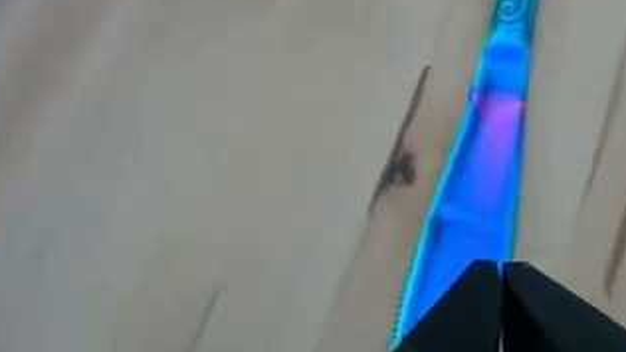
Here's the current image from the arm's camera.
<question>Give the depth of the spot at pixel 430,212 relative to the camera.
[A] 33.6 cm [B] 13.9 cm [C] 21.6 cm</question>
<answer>[B] 13.9 cm</answer>
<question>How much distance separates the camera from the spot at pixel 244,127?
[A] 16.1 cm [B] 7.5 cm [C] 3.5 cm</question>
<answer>[A] 16.1 cm</answer>
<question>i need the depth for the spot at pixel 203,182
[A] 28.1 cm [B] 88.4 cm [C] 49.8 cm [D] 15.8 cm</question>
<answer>[D] 15.8 cm</answer>
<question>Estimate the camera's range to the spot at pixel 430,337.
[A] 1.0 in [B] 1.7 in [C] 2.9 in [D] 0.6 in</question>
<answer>[C] 2.9 in</answer>
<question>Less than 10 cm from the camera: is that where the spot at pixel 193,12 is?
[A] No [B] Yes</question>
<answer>[A] No</answer>
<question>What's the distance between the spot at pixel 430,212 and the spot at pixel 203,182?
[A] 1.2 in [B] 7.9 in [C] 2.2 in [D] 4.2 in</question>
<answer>[C] 2.2 in</answer>
